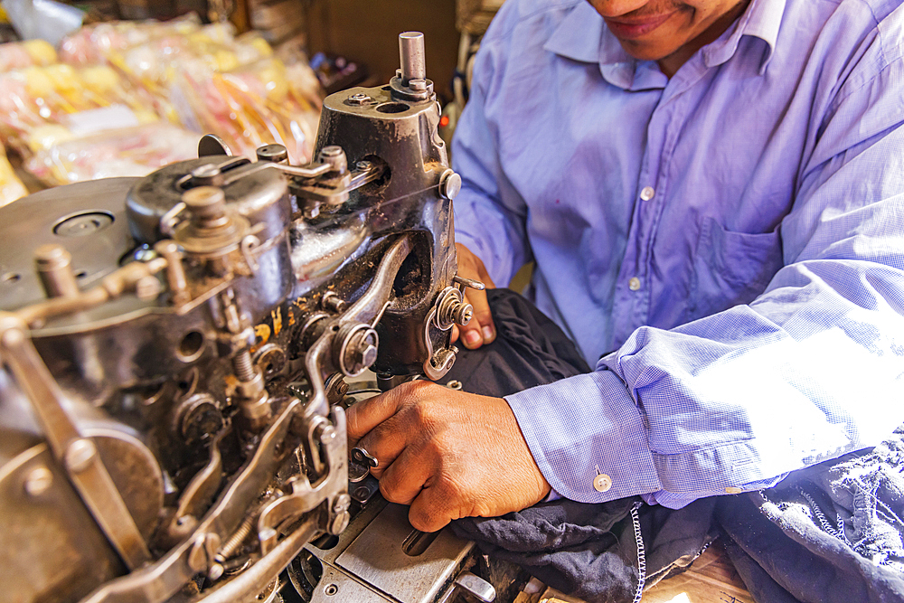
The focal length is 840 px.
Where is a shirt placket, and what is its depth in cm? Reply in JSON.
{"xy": [646, 214], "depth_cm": 72.1}
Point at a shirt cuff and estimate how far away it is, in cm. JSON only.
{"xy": [587, 437], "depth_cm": 53.8}
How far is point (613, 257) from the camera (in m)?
0.77
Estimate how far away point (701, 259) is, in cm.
71.8
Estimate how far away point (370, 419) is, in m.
0.53
